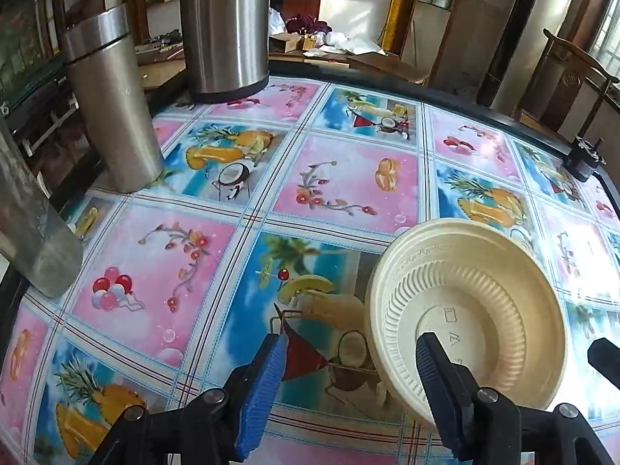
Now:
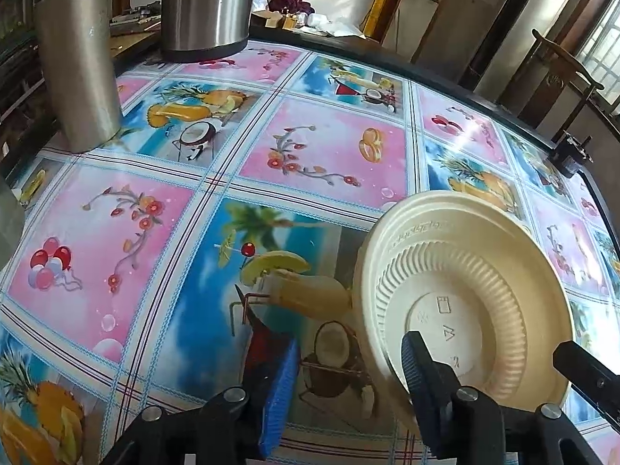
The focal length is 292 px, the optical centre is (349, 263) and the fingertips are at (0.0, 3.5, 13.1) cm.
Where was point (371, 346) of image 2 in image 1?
[378, 351]
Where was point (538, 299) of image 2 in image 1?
[535, 307]
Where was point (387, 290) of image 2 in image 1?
[400, 304]
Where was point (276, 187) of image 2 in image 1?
[304, 220]
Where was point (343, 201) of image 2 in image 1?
[362, 229]
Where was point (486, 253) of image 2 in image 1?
[488, 269]
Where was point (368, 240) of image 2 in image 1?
[379, 265]
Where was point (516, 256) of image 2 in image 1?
[517, 271]
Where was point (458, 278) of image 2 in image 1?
[463, 291]
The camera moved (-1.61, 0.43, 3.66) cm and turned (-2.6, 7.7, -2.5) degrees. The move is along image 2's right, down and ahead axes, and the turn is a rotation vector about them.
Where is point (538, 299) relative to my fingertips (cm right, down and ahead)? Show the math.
In image 1: (535, 307)
Lens distortion: large, but it has little effect on this depth
Without the rotation = (535, 307) rotated by (2.6, -7.7, 2.5) degrees = (481, 298)
Shift in x = 481 − 538 = -57 px
Pixels from centre = 481 − 349 = 132 px
Depth = (focal length × move right − pixels from centre × move ahead) / shift = (292 × (-1.61) − 132 × 3.66) / (-57) = (-470.12 − 483.12) / (-57) = -953.24 / (-57) = 16.7 cm
Right of the camera ≈ 12.8 cm
Down from the camera ≈ 2.4 cm
From the fingertips = (right, down, depth) − fingertips = (12.8, 2.4, 16.7) − (0.0, 3.5, 13.1) = (12.8, -1.1, 3.6) cm
Between the fingers? no
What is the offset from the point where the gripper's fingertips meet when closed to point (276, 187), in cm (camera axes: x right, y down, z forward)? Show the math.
In image 1: (304, 220)
Lens distortion: too large to triangulate
Depth by eye ≈ 19.2 cm
Right of the camera ≈ -5.0 cm
Down from the camera ≈ -5.2 cm
From the fingertips = (right, down, depth) − fingertips = (-5.0, -5.2, 19.2) − (0.0, 3.5, 13.1) = (-5.0, -8.7, 6.1) cm
Between the fingers? no
